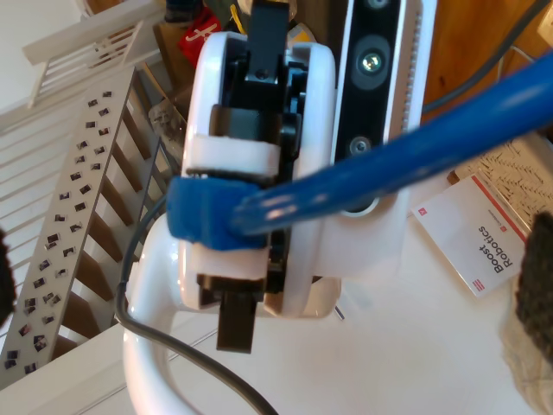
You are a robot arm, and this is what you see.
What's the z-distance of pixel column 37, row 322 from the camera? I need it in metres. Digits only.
2.754
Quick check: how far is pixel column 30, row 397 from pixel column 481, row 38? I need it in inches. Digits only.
77.4
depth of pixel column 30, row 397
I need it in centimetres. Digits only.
167.6
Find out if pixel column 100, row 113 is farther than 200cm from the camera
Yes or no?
yes
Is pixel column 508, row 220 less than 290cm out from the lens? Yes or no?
yes
